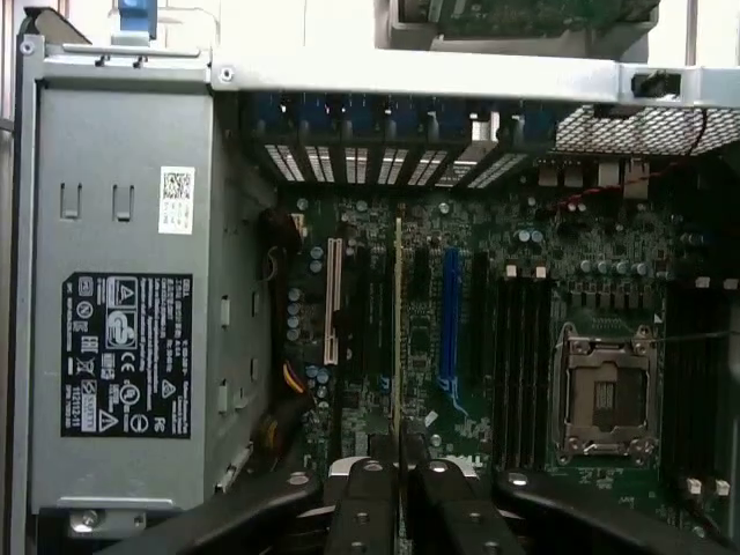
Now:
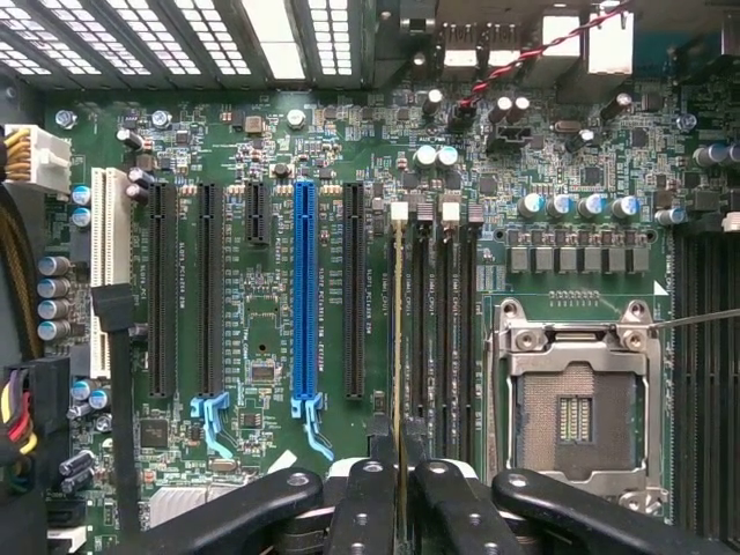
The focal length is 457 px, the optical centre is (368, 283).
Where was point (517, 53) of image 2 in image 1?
[581, 180]
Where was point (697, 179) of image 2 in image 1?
[682, 253]
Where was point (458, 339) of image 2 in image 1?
[537, 346]
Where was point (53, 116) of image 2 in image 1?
[295, 202]
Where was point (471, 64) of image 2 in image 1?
[554, 185]
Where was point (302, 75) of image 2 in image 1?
[452, 185]
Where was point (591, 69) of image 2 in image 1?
[625, 195]
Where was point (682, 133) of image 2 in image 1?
[674, 225]
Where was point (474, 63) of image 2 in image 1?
[556, 184]
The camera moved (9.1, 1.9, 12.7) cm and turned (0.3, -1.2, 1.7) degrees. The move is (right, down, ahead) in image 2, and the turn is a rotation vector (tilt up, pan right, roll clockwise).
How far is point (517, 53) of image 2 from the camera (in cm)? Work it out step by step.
Same point in image 1: (581, 180)
Lens distortion: small
With the camera's turn undone = (581, 180) rotated by (-0.3, 1.2, -1.7) degrees = (589, 175)
Shift in y = 175 - 53 = 122 px
Pixels from centre = 175 - 283 = -108 px
Depth = (focal length * move down - pixels from centre * move ahead) / shift = (457 * 1.9 - (-108) * 12.7) / 122 = (868.3 - (-1371.6)) / 122 = 2239.9 / 122 = 18.4 cm
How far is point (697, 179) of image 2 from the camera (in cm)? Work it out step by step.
Same point in image 1: (682, 253)
Lens distortion: small
With the camera's turn undone = (682, 253) rotated by (-0.3, 1.2, -1.7) degrees = (695, 245)
Shift in y = 245 - 179 = 66 px
Pixels from centre = 245 - 283 = -38 px
Depth = (focal length * move down - pixels from centre * move ahead) / shift = (457 * 1.9 - (-38) * 12.7) / 66 = (868.3 - (-482.6)) / 66 = 1350.9 / 66 = 20.5 cm
